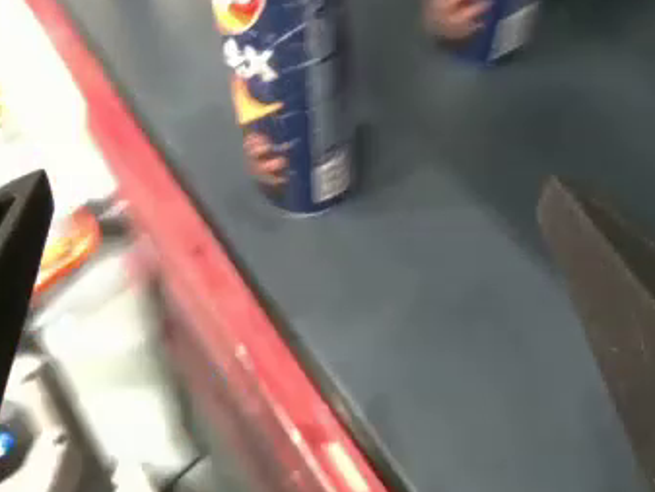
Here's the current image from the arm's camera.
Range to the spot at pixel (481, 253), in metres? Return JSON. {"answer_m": 0.375}
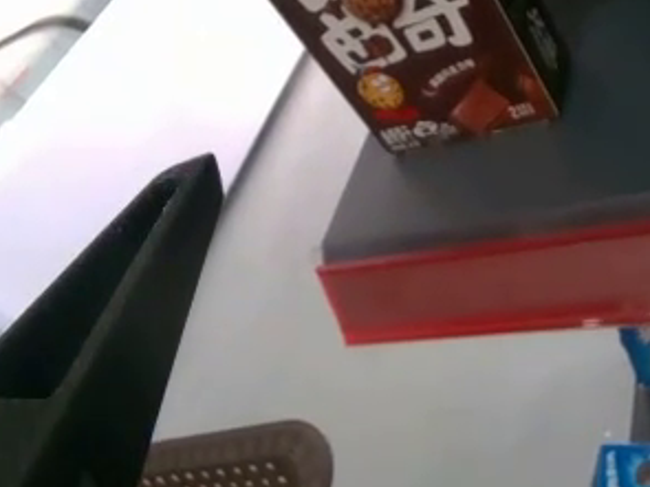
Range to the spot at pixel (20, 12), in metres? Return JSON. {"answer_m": 2.243}
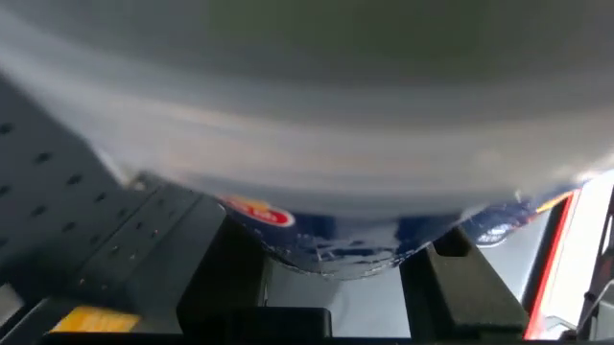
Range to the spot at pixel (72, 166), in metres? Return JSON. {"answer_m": 0.188}
